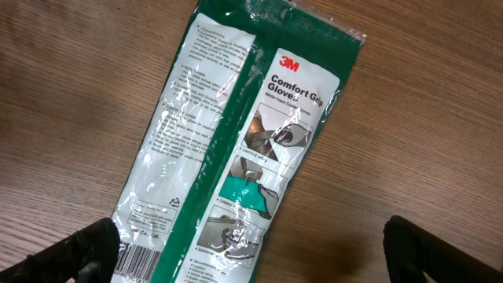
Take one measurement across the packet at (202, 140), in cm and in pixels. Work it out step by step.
Real span: about 12.7 cm
Opposite edges: (151, 118), (292, 179)
Apparent span = sqrt((292 - 151)^2 + (179 - 118)^2) = 154 px
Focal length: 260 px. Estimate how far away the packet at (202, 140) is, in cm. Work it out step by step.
Depth = focal length * real span / apparent span = 260 * 12.7 / 154 = 21.4 cm
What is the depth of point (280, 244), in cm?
23.7
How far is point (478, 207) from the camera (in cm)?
25.2
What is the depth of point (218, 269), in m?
0.22
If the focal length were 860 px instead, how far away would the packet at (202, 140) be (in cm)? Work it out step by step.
Depth = focal length * real span / apparent span = 860 * 12.7 / 154 = 70.9 cm
